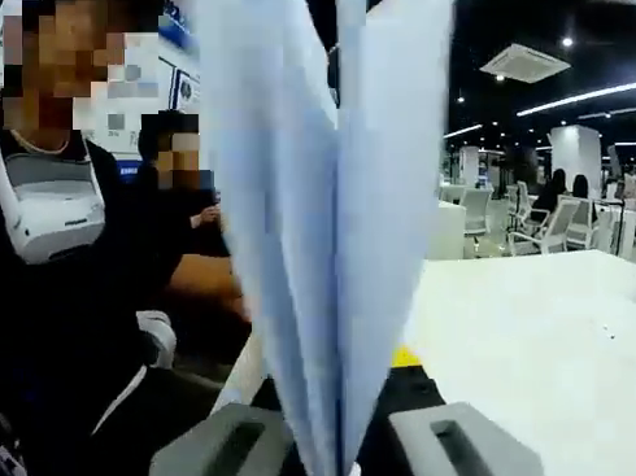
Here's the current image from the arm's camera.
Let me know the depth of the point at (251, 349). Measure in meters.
0.363 m
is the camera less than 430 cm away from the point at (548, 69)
yes
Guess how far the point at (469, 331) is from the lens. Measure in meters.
0.374 m
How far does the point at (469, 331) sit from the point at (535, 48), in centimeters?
322.9 cm
